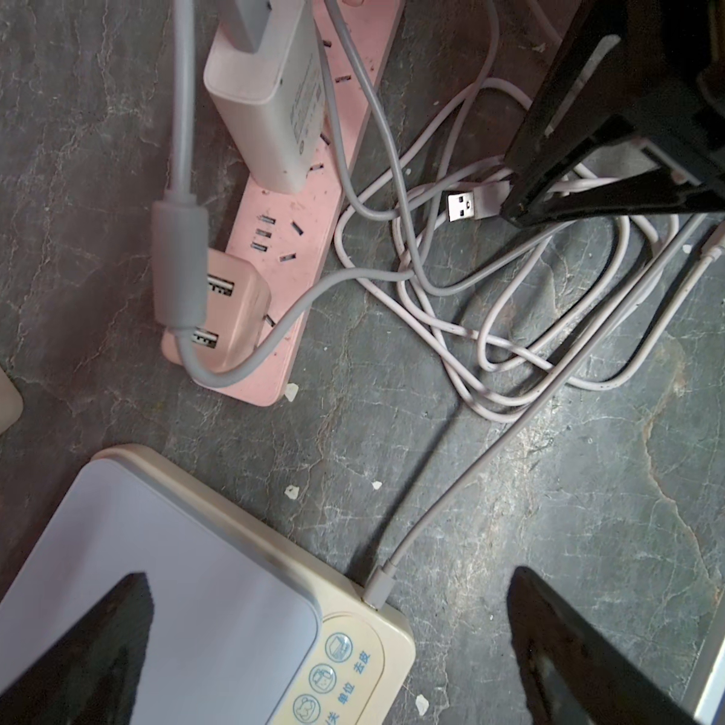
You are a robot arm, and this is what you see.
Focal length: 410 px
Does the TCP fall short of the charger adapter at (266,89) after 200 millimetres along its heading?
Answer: no
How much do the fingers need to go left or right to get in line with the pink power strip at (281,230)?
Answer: left 2.1 centimetres
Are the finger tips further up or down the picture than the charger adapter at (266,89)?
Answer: down
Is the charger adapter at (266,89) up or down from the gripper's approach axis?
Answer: up
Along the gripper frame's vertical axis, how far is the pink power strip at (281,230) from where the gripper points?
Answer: up 5.3 centimetres
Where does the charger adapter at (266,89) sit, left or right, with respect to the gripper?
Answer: left
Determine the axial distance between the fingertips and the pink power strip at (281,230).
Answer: 13.3 centimetres
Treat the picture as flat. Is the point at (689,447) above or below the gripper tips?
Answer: above
